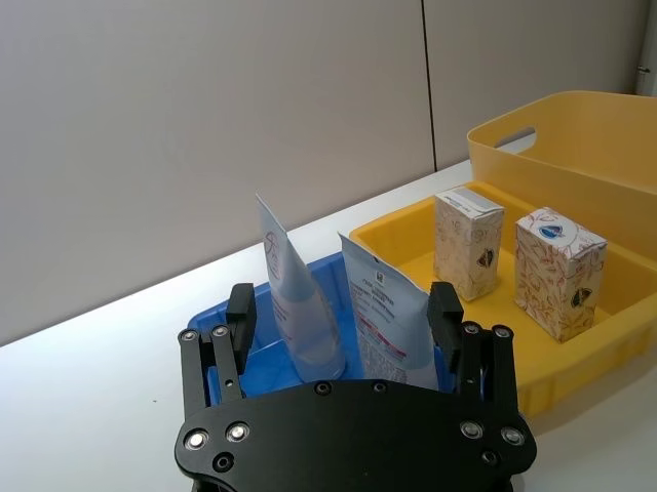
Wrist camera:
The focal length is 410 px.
Input: Tell me the distance from the viewpoint to the surface at column 551, row 60. I need it in millimetres. No need to be exact. Just the number.
Output: 636
Input: How far back from the lens is the surface at column 415, row 25 in millimetres? No need to be exact. Just the number.
Output: 500
Input: Camera-to-surface at column 295, row 340 range in millimetres? No need to be exact. Just the number.
Output: 324
Input: checking depth order, the surface at column 544, row 85 or the surface at column 189, row 304 nearer the camera?
Output: surface at column 189, row 304
Input: Measure the straight-line distance from the surface at column 72, row 271 to the surface at column 295, row 340. I need it in millimetres. No need to be exact. Just the number.
Output: 312
Input: Tell me how far into the scene the surface at column 272, row 129 sits, measured from the camera. I need it in millimetres. No need to be exact. Just the number.
Output: 491
Input: Work out how far the surface at column 72, row 271 is from the camera's viewpoint. I need it in millimetres. No need to be exact. Just the number.
Output: 469
Input: What distance separates the surface at column 189, row 304 from the surface at column 544, row 85 in millimetres? No need to be exact. Just the number.
Output: 645
